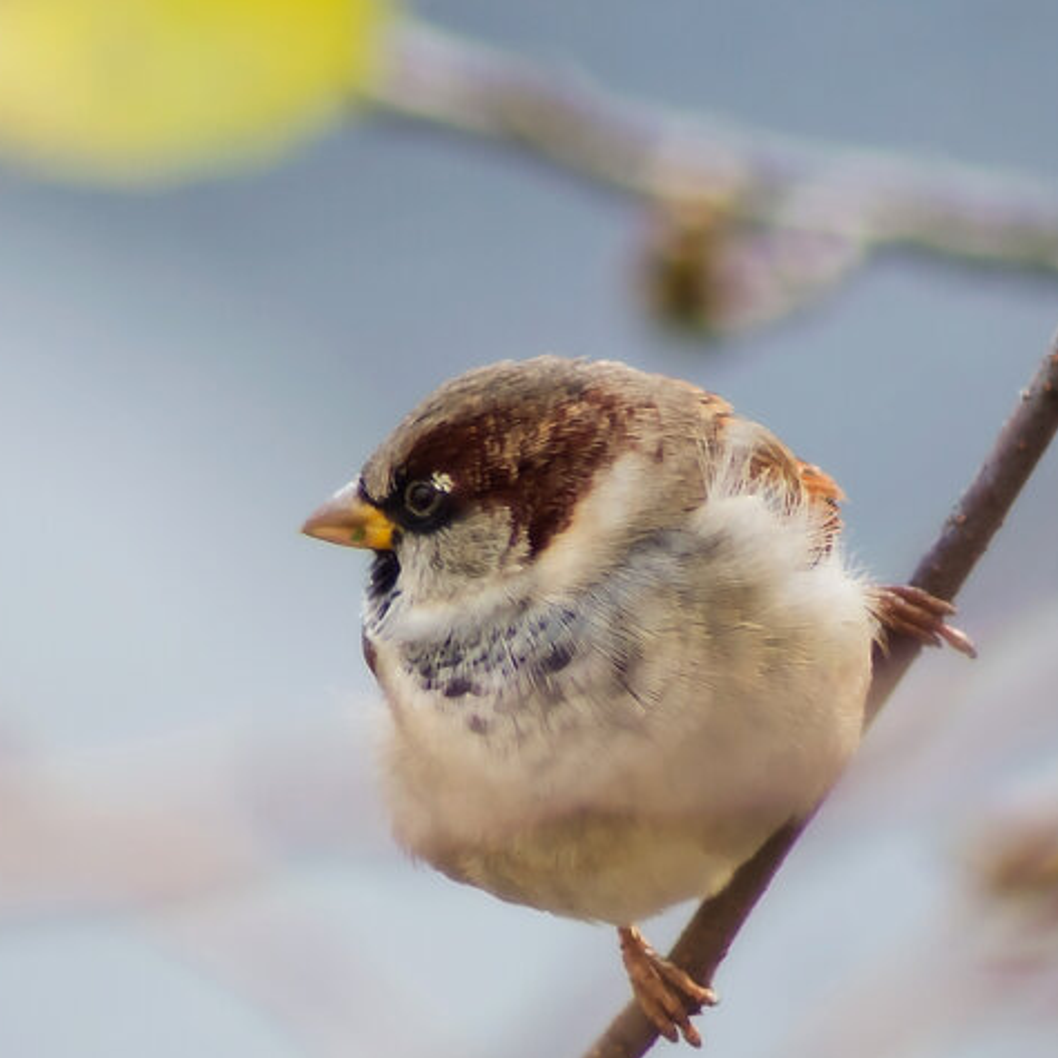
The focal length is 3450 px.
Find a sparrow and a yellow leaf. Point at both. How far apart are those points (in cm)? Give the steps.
Sparrow: pixel (608, 643), depth: about 46.1 cm
Yellow leaf: pixel (110, 25), depth: about 42.3 cm
Offset in the image plane: about 10.0 cm
Depth offset = 46.1 - 42.3 = 3.8 cm
Distance = sqrt(offset in the image plane^2 + depth offset^2) = sqrt(10.0^2 + 3.8^2) = 10.7 cm
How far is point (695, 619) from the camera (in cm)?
45.9
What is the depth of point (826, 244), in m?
0.611
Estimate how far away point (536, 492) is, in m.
0.469
